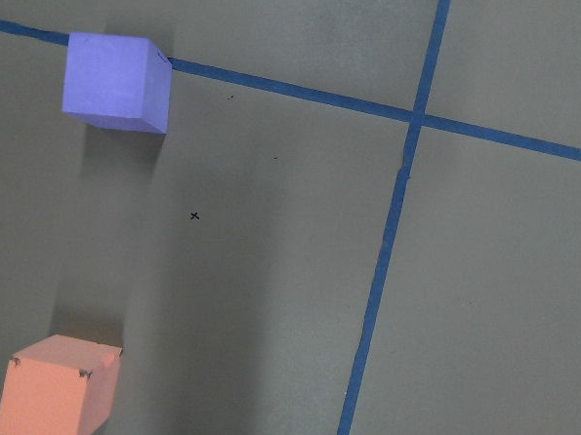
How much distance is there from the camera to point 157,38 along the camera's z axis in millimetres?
391

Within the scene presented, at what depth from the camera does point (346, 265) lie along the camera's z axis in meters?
0.386

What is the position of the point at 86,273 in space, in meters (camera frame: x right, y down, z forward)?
(-0.176, 0.048, 0.393)

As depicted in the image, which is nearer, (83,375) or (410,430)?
(83,375)

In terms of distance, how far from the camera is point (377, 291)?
0.385 metres

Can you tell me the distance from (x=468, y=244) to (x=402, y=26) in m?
0.195

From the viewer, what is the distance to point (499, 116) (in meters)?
0.382

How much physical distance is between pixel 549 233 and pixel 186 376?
33.3 cm

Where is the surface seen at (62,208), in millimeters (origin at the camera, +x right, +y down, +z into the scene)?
(-197, -8, 393)

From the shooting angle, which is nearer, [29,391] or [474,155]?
[29,391]

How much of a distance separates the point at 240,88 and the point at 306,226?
13.2 cm

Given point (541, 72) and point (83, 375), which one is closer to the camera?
point (83, 375)

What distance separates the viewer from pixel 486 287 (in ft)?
1.257

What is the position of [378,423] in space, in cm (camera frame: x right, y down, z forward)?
(7.5, 17.6, 38.6)

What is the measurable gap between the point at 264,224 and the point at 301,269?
5.0 centimetres

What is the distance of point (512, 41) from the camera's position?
382 millimetres

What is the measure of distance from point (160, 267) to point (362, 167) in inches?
7.64

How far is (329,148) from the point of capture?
0.386 meters

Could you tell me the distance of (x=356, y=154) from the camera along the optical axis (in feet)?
1.266

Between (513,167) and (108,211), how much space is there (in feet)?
1.145

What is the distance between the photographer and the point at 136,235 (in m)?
0.391
